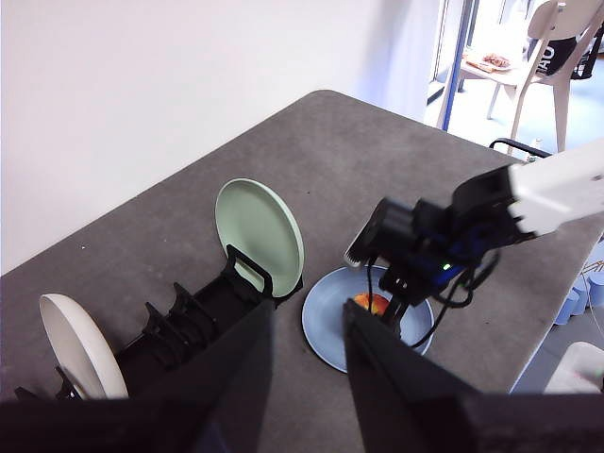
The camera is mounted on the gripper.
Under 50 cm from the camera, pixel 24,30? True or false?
False
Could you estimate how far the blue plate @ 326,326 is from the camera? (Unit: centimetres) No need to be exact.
The depth is 67 cm.
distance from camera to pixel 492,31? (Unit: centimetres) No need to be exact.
The camera is 205 cm from pixel 492,31.
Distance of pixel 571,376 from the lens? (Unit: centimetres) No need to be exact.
It's 59 cm away.
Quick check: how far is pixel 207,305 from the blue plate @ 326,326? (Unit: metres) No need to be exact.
Straight line: 0.20 m.
